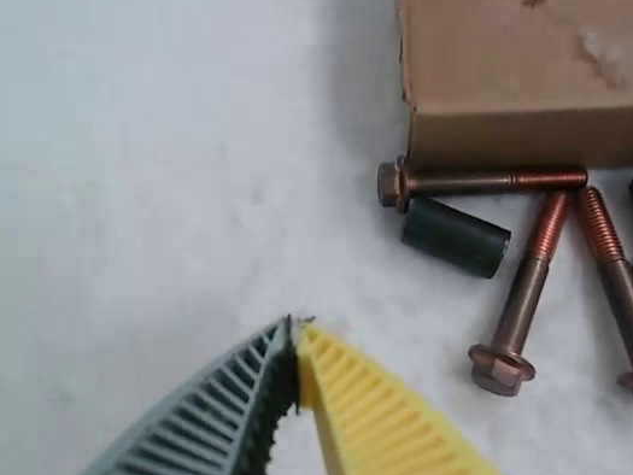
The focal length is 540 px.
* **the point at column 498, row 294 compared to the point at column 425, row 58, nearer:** The point at column 498, row 294
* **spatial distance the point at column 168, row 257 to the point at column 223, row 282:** 2.5 centimetres
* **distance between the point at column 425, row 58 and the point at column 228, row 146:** 9.3 centimetres
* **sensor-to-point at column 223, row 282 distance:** 20.3 centimetres
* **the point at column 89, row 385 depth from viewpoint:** 19.2 centimetres
